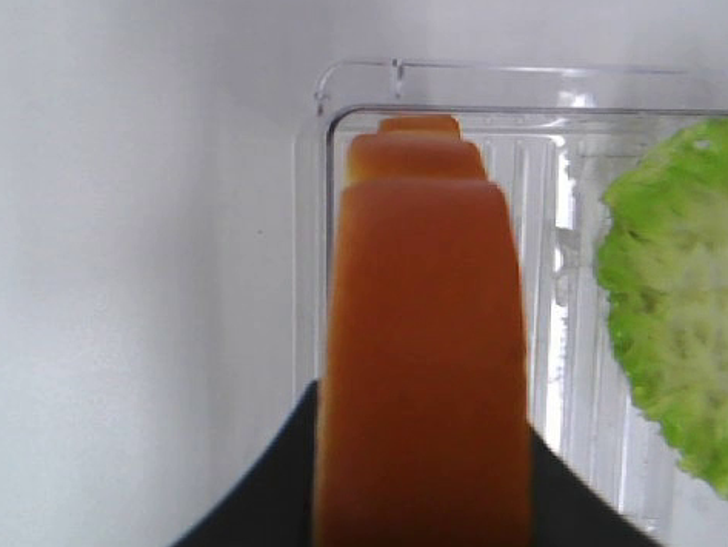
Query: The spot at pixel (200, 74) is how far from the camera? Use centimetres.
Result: I'd estimate 21.8 centimetres.
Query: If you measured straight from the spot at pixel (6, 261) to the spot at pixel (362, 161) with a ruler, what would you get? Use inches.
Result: Around 6.1 inches, point to point.
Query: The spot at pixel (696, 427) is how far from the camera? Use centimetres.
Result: About 23.5 centimetres.
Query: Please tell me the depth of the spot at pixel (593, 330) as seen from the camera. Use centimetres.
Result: The camera is 26.2 centimetres from the spot at pixel (593, 330).
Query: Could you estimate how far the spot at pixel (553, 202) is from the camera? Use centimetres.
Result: It's about 24.9 centimetres away.
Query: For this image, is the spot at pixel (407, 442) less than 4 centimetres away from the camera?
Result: Nope
